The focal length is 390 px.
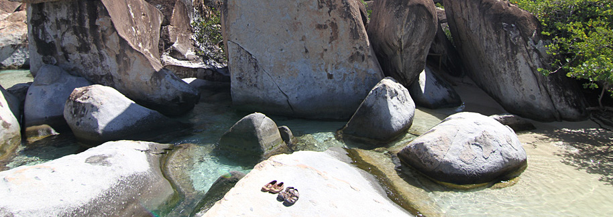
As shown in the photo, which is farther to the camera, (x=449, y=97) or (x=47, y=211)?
(x=449, y=97)

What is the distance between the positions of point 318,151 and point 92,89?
3.55m

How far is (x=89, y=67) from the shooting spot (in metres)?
6.92

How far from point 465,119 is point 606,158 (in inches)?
67.9

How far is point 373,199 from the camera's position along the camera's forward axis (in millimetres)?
3430

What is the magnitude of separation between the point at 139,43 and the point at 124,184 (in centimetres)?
446

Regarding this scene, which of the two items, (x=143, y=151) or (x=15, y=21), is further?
(x=15, y=21)

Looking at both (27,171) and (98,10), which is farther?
(98,10)

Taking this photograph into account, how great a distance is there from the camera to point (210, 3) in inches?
462

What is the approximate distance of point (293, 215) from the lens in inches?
114

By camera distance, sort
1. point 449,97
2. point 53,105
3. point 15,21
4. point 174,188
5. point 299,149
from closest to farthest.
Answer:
point 174,188
point 299,149
point 53,105
point 449,97
point 15,21

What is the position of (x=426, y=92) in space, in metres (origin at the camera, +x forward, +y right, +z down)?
(7.39, 2.30, -0.30)

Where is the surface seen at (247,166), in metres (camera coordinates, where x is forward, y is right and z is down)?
(4.77, -0.73, 0.72)

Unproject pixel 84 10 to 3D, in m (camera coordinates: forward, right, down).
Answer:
(6.68, -3.84, -1.70)

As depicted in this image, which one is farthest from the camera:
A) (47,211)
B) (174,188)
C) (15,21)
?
(15,21)

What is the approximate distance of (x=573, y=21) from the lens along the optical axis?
258 inches

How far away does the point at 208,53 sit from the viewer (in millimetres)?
9703

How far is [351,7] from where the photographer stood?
677 centimetres

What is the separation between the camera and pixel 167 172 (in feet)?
14.7

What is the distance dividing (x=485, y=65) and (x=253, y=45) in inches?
174

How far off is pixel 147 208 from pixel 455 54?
782cm

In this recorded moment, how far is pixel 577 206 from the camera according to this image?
3664 millimetres

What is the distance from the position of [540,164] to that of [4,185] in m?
5.50
